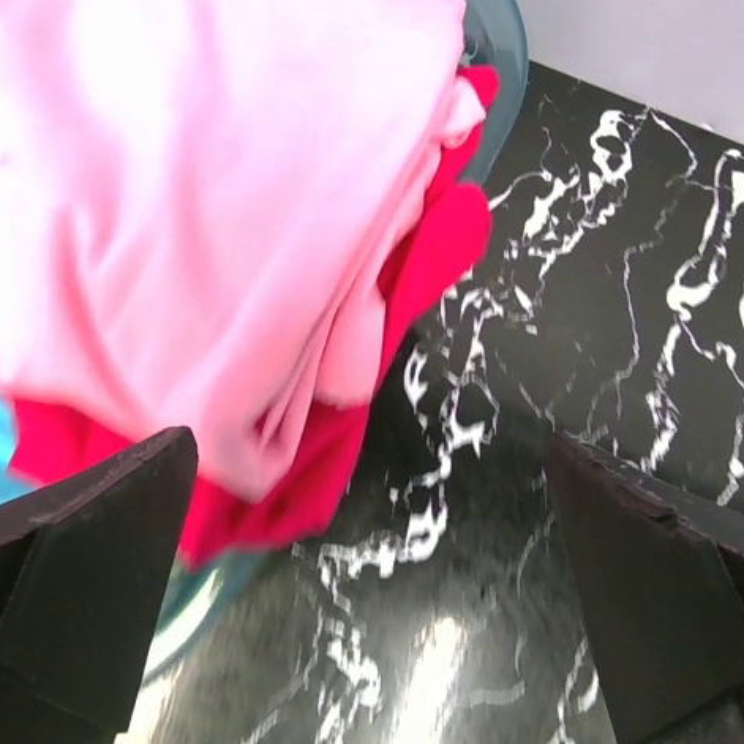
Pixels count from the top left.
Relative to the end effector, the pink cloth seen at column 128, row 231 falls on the left.
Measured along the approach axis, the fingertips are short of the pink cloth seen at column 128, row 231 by 6.8 centimeters.
